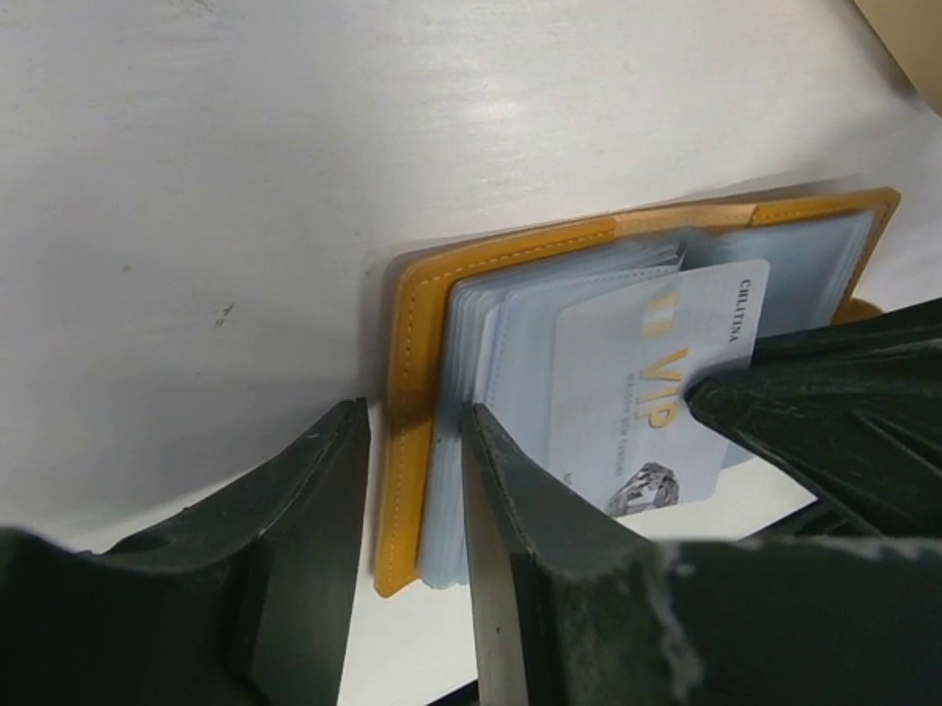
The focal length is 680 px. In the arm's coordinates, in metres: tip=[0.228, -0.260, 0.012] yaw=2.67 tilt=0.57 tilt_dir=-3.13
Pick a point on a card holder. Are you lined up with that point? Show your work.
Card holder: pixel (493, 253)
Where the gripper would land: (411, 408)
Gap right in the picture ≈ 0.021 m
Gap up in the picture ≈ 0.032 m
Picture right, in the arm's axes = (cos(yaw), sin(yaw)) = (cos(2.67), sin(2.67)) = (-0.891, 0.454)
Picture up, in the arm's axes = (-sin(yaw), cos(yaw)) = (-0.454, -0.891)
Move = gap right × picture right + gap up × picture up = 0.021 × (-0.891, 0.454) + 0.032 × (-0.454, -0.891) = (-0.033, -0.019) m
Target = tip + move = (0.228, -0.260) + (-0.033, -0.019) = (0.195, -0.279) m
Length of the move = √((-0.033)² + (-0.019)²) = 0.038 m
Lined up (within 0.02 m)? 0.038 ≥ 0.02, so no
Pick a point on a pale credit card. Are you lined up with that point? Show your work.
Pale credit card: pixel (654, 335)
Where the gripper would land: (411, 408)
Gap right in the picture ≈ 0.059 m
Gap up in the picture ≈ 0.004 m
Picture right, in the arm's axes = (cos(yaw), sin(yaw)) = (cos(2.67), sin(2.67)) = (-0.891, 0.454)
Picture up, in the arm's axes = (-sin(yaw), cos(yaw)) = (-0.454, -0.891)
Move = gap right × picture right + gap up × picture up = 0.059 × (-0.891, 0.454) + 0.004 × (-0.454, -0.891) = (-0.054, 0.023) m
Target = tip + move = (0.228, -0.260) + (-0.054, 0.023) = (0.174, -0.237) m
Length of the move = √((-0.054)² + 0.023²) = 0.059 m
Lined up (within 0.02 m)? 0.059 ≥ 0.02, so no
